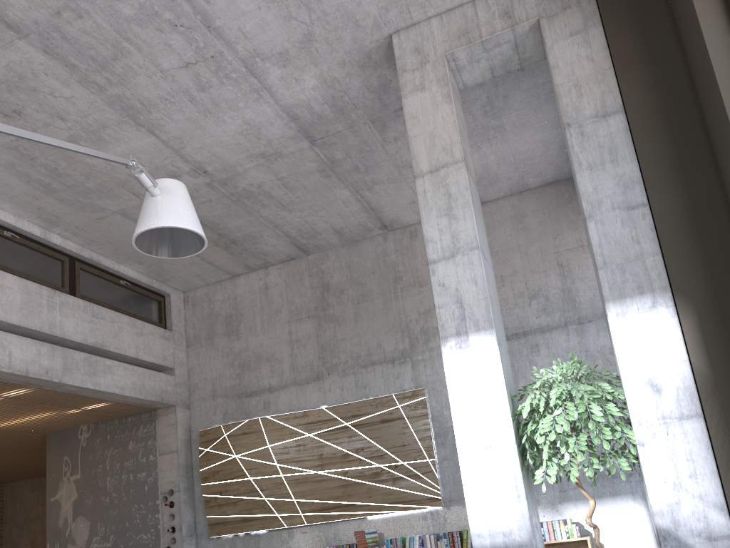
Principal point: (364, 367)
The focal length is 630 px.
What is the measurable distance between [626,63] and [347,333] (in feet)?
16.5

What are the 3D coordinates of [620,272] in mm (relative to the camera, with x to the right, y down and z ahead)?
(1702, -639, 4163)

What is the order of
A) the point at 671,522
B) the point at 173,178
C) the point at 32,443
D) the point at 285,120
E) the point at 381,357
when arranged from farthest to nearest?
the point at 32,443, the point at 381,357, the point at 173,178, the point at 285,120, the point at 671,522

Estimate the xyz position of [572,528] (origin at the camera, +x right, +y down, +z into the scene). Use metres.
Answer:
(2.28, 1.76, 6.87)

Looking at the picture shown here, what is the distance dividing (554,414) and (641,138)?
6.54 ft

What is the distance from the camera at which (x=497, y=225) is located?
814 cm

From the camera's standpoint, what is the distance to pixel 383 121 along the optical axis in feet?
20.8

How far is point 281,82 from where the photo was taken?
560 cm

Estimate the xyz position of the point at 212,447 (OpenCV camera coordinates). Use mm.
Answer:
(-2150, 1111, 8830)

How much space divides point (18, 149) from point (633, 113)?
549 cm

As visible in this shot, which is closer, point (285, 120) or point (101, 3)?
point (101, 3)

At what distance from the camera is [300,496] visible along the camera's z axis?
835 cm

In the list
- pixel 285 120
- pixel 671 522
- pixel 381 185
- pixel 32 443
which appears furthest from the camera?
pixel 32 443

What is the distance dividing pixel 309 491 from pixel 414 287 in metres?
3.06

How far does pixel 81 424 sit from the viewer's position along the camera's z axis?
9.63 metres

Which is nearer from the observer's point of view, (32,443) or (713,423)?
(713,423)

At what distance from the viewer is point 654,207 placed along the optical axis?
4.15 m

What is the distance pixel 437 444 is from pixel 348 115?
4018 millimetres

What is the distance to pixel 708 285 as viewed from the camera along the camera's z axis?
394 cm

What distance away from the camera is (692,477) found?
12.4 ft

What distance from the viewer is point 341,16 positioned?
16.3 feet

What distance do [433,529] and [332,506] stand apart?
1360 millimetres

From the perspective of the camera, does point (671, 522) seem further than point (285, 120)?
No
